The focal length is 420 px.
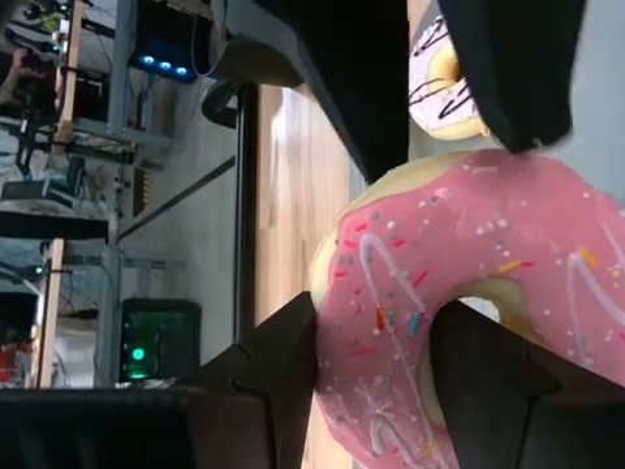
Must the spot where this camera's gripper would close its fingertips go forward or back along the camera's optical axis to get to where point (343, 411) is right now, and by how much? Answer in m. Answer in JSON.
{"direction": "back", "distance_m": 0.021}

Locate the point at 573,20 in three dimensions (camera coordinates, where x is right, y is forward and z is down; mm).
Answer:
(42, 65, -34)

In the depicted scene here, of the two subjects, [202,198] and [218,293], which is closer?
[218,293]

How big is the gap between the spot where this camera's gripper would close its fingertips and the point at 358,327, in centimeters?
2.7

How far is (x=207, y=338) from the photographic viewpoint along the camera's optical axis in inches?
107.15

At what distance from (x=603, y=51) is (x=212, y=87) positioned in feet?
1.46

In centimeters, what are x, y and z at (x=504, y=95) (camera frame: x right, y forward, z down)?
(3.1, 6.6, -2.2)

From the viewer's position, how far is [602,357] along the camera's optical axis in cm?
7.9

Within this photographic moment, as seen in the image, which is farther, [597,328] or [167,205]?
[167,205]

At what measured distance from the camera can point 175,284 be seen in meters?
3.30

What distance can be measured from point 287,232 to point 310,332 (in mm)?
356

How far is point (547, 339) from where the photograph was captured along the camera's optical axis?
0.263 ft

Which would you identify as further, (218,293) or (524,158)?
(218,293)

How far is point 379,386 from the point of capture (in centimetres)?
8.4

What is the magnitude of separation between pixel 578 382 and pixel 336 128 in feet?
0.30

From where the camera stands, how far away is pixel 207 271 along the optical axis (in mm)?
2801

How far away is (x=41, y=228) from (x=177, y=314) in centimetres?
149.2

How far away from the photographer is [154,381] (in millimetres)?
2624

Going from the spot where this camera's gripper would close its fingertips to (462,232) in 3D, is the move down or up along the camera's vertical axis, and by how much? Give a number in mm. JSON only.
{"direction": "up", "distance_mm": 21}

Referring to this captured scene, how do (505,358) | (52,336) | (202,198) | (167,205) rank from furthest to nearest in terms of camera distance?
(167,205) > (202,198) > (52,336) > (505,358)

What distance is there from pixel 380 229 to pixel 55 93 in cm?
376.6

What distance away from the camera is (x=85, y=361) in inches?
110.79

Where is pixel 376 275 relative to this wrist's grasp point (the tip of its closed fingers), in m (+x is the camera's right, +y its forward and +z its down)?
(-0.004, -0.027, -0.012)

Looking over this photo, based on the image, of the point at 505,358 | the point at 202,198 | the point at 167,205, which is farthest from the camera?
the point at 167,205

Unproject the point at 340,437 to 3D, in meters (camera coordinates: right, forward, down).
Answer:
(0.006, 0.091, 0.044)

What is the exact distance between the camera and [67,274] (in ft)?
8.58

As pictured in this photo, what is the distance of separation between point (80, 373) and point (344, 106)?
126.28 inches
